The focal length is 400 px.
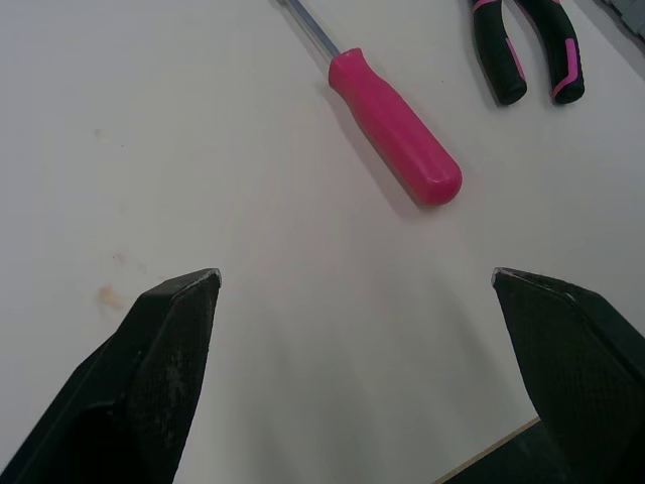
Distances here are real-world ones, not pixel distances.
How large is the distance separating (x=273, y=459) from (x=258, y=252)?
0.265 ft

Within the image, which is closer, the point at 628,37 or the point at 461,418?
the point at 461,418

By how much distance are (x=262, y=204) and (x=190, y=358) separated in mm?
107

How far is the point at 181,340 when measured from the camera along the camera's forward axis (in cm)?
7.4

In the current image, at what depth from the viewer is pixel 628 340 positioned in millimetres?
62

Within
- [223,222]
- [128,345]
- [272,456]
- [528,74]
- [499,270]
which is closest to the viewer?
[128,345]

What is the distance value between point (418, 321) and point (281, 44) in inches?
6.24

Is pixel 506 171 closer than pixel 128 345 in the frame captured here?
No

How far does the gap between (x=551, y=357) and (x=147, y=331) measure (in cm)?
7.5

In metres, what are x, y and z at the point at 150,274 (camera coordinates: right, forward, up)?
(-0.072, 0.165, -0.013)

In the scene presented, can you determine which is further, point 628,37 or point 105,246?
point 628,37

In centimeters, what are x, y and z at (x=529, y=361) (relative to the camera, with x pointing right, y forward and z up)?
(4.4, 8.4, -2.5)

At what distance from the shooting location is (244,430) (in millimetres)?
146

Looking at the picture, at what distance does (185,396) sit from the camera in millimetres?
76

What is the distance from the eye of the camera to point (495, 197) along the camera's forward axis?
7.49 inches

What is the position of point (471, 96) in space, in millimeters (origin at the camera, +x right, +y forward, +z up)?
(78, 207, 78)

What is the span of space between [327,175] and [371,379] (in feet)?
0.302

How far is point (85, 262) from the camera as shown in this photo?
6.49 inches

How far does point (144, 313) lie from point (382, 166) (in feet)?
0.464

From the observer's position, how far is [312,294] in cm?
16.8

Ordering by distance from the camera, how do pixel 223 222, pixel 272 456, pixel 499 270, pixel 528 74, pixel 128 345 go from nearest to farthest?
pixel 128 345
pixel 499 270
pixel 272 456
pixel 223 222
pixel 528 74

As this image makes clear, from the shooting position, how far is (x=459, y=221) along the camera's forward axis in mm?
185

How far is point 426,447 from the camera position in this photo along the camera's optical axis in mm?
154
